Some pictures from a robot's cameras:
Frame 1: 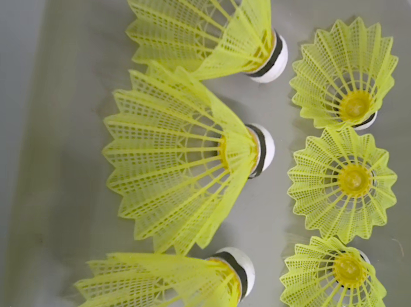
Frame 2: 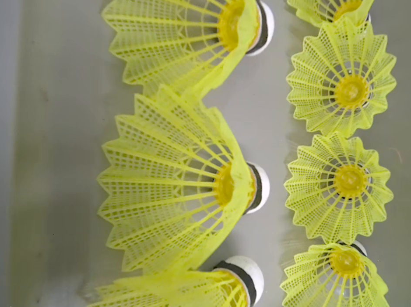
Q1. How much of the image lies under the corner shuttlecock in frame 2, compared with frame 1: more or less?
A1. more

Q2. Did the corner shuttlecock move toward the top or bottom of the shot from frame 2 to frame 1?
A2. bottom

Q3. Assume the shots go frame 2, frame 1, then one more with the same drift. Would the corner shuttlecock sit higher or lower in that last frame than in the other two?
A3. lower

